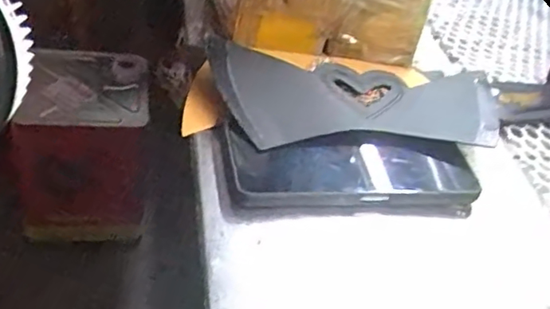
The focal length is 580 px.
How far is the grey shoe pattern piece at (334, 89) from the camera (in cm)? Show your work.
Opposite edges: (218, 88), (500, 127)
Physical size ≈ 20.2 cm
Apparent size = √((500 − 218)² + (127 − 88)²) = 285 px
Depth = focal length × physical size / apparent size = 580 × 20.2 / 285 = 41.1 cm
